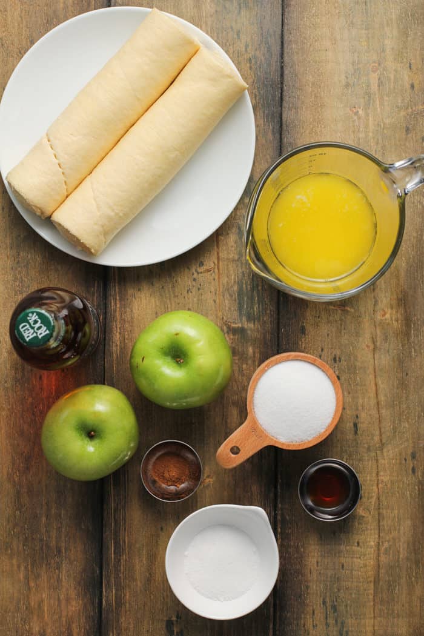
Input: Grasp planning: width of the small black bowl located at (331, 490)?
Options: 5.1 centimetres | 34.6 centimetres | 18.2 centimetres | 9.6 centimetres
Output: 5.1 centimetres
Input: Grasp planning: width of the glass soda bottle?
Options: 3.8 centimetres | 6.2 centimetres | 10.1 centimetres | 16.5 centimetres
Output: 6.2 centimetres
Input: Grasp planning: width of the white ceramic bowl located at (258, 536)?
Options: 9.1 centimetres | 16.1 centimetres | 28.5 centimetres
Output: 9.1 centimetres
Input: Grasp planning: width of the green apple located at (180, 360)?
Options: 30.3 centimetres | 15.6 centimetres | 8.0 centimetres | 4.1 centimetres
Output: 8.0 centimetres
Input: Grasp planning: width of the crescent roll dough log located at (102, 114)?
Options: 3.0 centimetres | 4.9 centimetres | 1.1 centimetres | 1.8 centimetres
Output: 4.9 centimetres
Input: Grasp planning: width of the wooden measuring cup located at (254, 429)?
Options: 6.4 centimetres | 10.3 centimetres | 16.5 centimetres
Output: 6.4 centimetres
